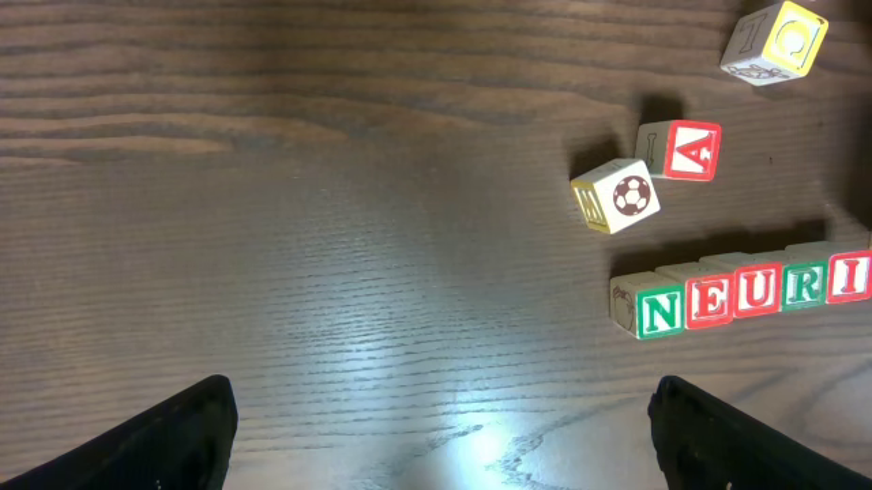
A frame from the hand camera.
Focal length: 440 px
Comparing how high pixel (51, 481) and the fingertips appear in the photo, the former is lower.
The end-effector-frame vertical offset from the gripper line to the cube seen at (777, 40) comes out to 6.8 cm up.
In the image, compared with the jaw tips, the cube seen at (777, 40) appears higher.
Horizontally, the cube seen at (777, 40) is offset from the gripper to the right.
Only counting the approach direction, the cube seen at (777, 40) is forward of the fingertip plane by 18.1 cm.
